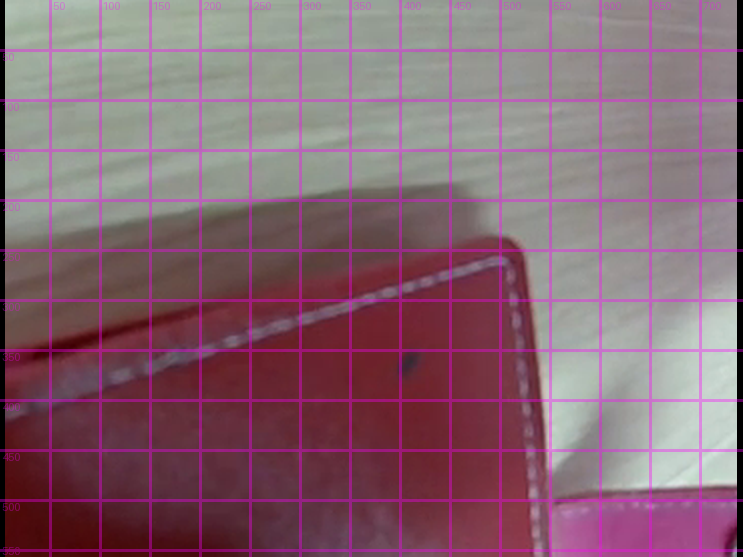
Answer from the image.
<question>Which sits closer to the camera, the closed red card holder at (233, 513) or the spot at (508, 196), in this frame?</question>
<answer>the closed red card holder at (233, 513)</answer>
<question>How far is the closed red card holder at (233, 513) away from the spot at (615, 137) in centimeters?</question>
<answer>8.8 centimeters</answer>
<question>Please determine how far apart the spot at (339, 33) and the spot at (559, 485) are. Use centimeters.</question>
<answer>7.6 centimeters</answer>
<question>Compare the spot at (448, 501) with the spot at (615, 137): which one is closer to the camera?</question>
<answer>the spot at (448, 501)</answer>
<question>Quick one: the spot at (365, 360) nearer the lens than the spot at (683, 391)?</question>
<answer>yes</answer>
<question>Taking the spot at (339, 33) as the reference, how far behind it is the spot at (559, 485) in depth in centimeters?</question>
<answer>2.6 centimeters</answer>
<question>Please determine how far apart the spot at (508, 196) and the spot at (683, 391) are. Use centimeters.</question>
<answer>5.8 centimeters</answer>
